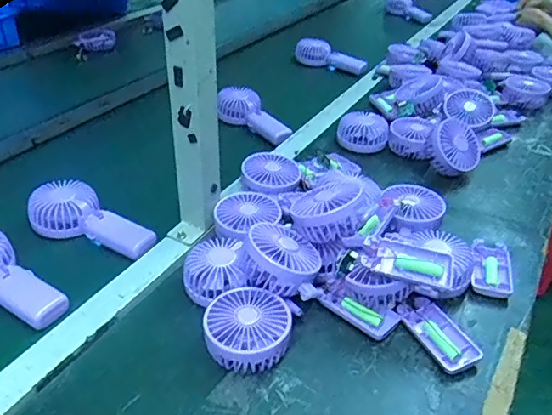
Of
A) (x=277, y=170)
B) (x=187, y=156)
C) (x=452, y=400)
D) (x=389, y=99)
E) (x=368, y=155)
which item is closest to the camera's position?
(x=452, y=400)

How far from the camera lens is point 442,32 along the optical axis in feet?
4.776

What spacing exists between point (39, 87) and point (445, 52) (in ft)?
3.513

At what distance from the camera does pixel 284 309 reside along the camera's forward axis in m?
0.518

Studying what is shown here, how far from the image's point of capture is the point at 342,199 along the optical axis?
0.573m

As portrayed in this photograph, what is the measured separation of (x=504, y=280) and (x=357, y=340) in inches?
7.97

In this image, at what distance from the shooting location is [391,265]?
1.724 ft

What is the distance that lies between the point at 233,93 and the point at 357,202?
0.516m

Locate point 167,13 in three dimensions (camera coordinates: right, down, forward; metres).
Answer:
(-0.113, -0.203, 0.523)

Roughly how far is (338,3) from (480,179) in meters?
1.536

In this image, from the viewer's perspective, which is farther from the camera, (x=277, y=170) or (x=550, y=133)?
(x=550, y=133)

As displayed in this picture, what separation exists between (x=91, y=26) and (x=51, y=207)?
92.1 centimetres

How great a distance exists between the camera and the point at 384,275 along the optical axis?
1.723ft

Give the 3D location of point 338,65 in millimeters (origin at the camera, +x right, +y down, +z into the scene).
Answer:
(157, -356, 1261)

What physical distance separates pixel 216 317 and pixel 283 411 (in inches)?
4.37

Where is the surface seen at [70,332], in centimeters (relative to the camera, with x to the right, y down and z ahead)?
(-21.9, 13.3, 53.3)

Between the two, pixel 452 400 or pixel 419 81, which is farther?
pixel 419 81

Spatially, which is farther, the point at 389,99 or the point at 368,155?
the point at 389,99

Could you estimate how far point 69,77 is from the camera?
1409 mm

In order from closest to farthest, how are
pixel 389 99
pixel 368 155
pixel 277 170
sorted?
1. pixel 277 170
2. pixel 368 155
3. pixel 389 99

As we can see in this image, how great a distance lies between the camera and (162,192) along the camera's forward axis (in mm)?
758

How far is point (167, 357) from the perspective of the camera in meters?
0.517

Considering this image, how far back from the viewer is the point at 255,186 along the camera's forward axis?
2.402 feet
